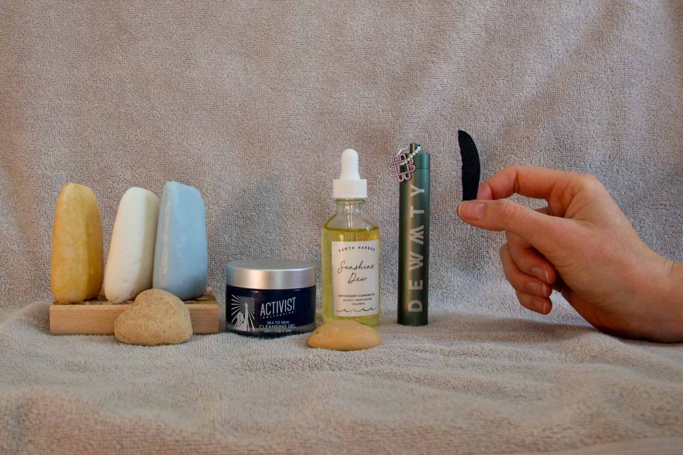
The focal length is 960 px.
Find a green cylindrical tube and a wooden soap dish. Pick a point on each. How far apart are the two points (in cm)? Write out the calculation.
Green cylindrical tube: at (415, 243), depth ≈ 67.6 cm
Wooden soap dish: at (110, 311), depth ≈ 63.5 cm
Difference across the image ≈ 20.9 cm
Depth difference = 67.6 - 63.5 = 4.1 cm
Distance = √(difference across the image² + depth difference²) = √(20.9² + 4.1²) = 21.3 cm
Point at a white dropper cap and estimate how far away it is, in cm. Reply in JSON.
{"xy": [349, 178], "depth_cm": 66.5}
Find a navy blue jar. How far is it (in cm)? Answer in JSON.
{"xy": [269, 297], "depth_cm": 62.6}
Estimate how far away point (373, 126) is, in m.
0.762
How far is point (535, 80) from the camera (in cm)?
75.8
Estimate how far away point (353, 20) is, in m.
0.762
